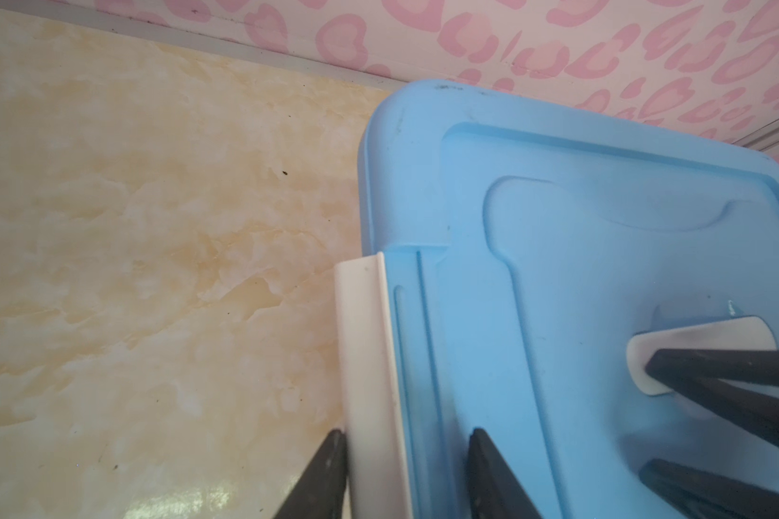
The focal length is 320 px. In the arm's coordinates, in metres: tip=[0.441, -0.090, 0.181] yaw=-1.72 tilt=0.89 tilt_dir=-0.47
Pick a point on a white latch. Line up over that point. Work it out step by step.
White latch: at (365, 351)
Spot straight below the gripper: (401, 449)
Gap right in the image ≈ -0.013 m
Gap up in the image ≈ 0.026 m
Image right, in the arm's axes = (cos(yaw), sin(yaw)) = (cos(-1.72), sin(-1.72)) = (-0.149, -0.989)
Image up, in the arm's axes = (-sin(yaw), cos(yaw)) = (0.989, -0.149)
Move = gap right × image right + gap up × image up = -0.013 × (-0.149, -0.989) + 0.026 × (0.989, -0.149) = (0.028, 0.009) m
Target = tip + move = (0.441, -0.090) + (0.028, 0.009) = (0.469, -0.081) m
Length of the move = √(0.028² + 0.009²) = 0.029 m
Already lined up (within 0.02 m)? 0.029 ≥ 0.02, so no
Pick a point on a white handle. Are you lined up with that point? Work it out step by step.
White handle: at (699, 334)
Spot straight below the gripper: (401, 449)
Gap right in the image ≈ 0.144 m
Gap up in the image ≈ 0.038 m
Image right, in the arm's axes = (cos(yaw), sin(yaw)) = (cos(-1.72), sin(-1.72)) = (-0.149, -0.989)
Image up, in the arm's axes = (-sin(yaw), cos(yaw)) = (0.989, -0.149)
Move = gap right × image right + gap up × image up = 0.144 × (-0.149, -0.989) + 0.038 × (0.989, -0.149) = (0.016, -0.148) m
Target = tip + move = (0.441, -0.090) + (0.016, -0.148) = (0.457, -0.238) m
Length of the move = √(0.016² + (-0.148)²) = 0.149 m
Lined up (within 0.02 m)? 0.149 ≥ 0.02, so no
